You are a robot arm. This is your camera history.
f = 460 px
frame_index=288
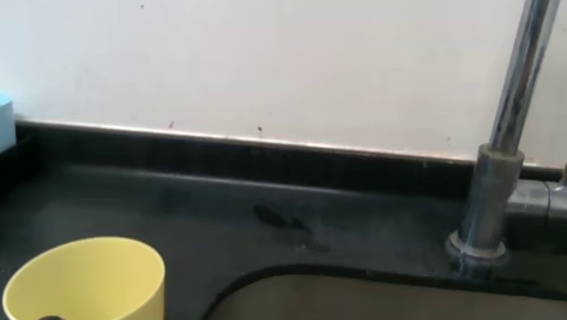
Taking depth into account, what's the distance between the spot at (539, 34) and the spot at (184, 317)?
~332 millimetres

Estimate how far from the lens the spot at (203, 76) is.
~502 millimetres

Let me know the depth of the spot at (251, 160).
~515 millimetres

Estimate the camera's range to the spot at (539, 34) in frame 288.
~340 millimetres

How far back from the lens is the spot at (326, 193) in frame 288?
~512 millimetres

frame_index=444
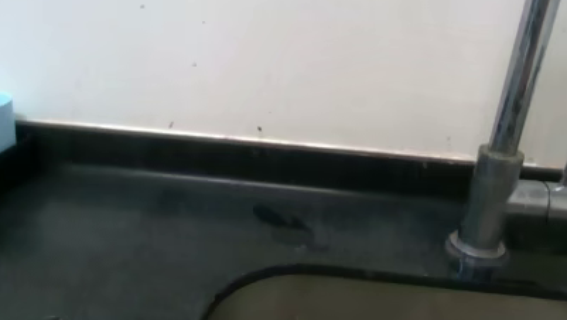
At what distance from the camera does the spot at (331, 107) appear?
~497 millimetres

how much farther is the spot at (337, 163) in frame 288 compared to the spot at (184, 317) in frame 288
~169 millimetres

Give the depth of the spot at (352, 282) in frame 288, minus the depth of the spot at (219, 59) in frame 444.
-114 millimetres

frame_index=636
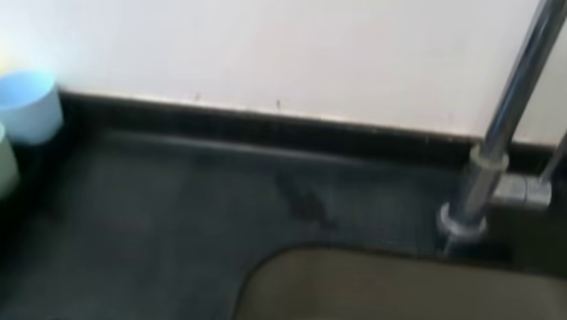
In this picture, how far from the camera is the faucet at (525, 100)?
~390 millimetres

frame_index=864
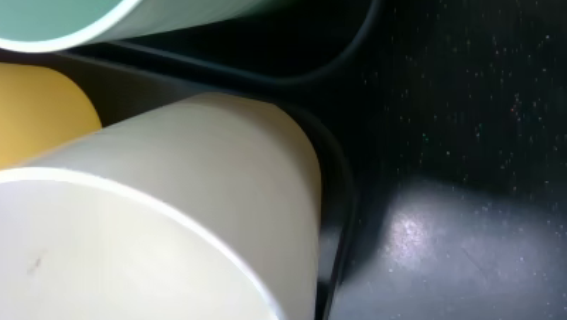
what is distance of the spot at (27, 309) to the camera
~111 millimetres

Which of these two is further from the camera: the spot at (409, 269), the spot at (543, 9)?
the spot at (409, 269)

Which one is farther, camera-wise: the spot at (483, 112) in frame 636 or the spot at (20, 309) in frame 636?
the spot at (483, 112) in frame 636

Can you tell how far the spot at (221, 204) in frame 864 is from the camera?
~85 millimetres

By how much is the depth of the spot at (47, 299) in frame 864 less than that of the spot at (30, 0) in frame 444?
382 millimetres

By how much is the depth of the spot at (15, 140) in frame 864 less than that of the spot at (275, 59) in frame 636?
385 millimetres

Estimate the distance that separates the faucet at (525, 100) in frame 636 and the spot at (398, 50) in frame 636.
~152 millimetres

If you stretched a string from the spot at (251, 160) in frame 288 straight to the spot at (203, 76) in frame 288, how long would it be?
~104 millimetres

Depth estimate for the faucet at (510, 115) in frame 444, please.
~364 millimetres

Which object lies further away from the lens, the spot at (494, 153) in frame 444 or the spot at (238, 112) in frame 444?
the spot at (238, 112) in frame 444

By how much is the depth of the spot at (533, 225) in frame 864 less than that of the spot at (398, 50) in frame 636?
365 millimetres

